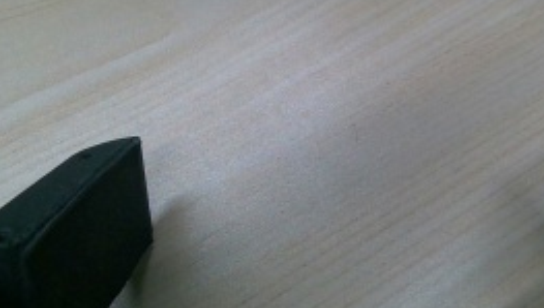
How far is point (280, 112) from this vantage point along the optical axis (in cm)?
10.8

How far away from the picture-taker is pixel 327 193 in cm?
9.8

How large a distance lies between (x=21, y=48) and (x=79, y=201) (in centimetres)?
7.3

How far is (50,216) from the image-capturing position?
6.5 centimetres

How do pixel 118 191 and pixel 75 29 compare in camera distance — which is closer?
pixel 118 191

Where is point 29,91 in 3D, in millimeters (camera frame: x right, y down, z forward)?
(-59, -15, 115)

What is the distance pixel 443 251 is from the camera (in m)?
0.090

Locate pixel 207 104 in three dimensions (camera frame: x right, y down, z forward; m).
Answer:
(-0.015, -0.012, 0.110)

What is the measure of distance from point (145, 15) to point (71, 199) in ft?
0.234

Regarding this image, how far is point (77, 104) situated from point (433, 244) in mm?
89

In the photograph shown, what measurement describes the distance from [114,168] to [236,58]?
0.161 feet

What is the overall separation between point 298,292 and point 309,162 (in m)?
0.028

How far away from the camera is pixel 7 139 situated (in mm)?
110

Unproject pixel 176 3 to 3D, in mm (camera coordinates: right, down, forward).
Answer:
(-26, -42, 126)

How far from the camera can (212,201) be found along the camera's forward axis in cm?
9.9

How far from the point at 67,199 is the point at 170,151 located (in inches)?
1.51

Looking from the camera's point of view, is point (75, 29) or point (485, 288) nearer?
point (485, 288)

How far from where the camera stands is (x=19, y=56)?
0.396 ft

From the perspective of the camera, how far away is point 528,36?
112 mm

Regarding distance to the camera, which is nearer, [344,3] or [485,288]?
[485,288]

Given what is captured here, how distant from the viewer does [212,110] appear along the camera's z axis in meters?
0.109
